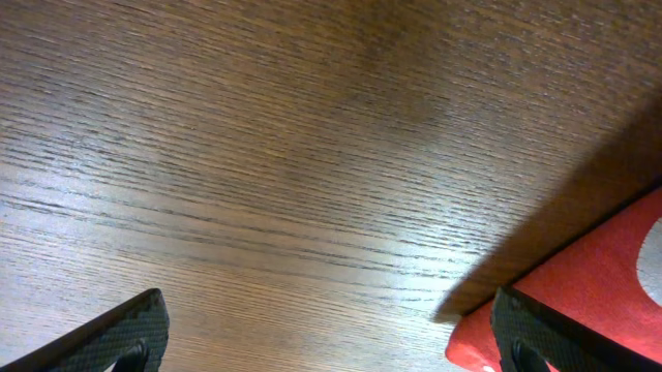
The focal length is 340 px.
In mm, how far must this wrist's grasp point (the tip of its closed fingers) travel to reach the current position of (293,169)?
47

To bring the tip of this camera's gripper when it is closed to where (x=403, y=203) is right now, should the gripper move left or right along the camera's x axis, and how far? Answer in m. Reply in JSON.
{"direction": "right", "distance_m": 0.028}

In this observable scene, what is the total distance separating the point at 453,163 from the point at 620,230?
0.222ft

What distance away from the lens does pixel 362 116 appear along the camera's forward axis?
108 millimetres

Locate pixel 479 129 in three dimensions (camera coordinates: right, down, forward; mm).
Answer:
(49, -19, 111)

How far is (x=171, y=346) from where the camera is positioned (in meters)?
0.17

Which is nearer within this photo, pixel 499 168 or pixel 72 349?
pixel 72 349

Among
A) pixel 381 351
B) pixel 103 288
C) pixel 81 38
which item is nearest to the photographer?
pixel 81 38

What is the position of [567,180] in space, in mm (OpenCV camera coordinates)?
(85, -2, 121)

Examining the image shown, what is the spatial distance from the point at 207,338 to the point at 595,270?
17.0 cm

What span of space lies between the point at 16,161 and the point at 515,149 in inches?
6.79

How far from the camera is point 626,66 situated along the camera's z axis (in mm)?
101

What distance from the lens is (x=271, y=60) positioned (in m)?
0.10

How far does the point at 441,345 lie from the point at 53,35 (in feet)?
0.65

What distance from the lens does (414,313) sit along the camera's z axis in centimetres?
15.6

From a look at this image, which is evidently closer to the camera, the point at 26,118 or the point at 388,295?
the point at 26,118

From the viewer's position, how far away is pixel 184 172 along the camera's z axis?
11.8 centimetres

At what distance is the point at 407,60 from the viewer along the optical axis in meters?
0.10

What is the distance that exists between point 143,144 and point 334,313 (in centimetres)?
10.7

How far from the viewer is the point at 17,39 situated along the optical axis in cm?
9.6

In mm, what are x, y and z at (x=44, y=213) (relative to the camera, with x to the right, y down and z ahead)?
(-109, 10, 126)

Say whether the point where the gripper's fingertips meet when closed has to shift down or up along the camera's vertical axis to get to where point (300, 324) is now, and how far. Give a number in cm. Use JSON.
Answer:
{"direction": "down", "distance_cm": 3.2}

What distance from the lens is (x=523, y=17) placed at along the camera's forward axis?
0.307 feet

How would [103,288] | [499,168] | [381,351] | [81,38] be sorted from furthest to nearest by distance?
[381,351]
[103,288]
[499,168]
[81,38]

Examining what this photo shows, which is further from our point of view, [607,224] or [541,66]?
[607,224]

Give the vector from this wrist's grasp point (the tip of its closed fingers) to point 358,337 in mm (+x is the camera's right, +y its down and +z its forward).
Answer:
(14, 40, 70)

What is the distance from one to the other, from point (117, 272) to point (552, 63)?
0.588 feet
